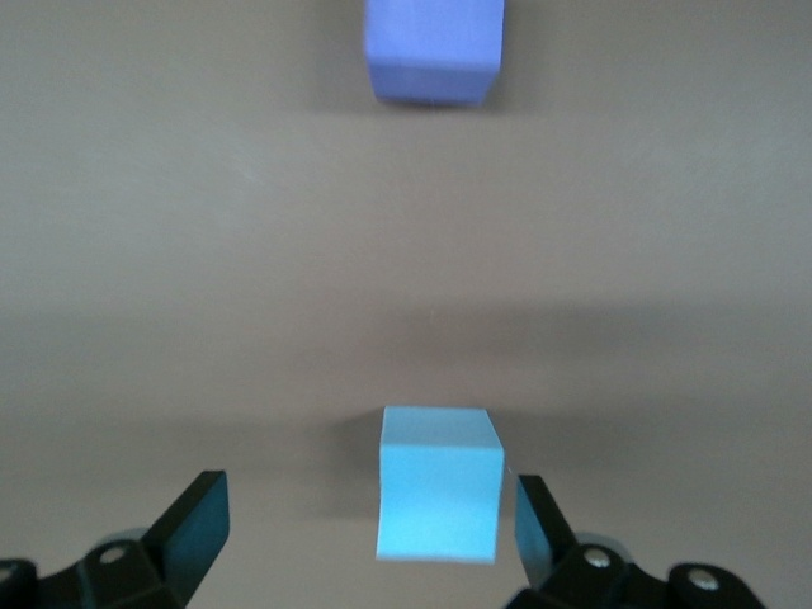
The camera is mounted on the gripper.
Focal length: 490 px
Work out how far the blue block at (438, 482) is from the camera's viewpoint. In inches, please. 9.4
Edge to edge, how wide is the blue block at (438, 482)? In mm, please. 60
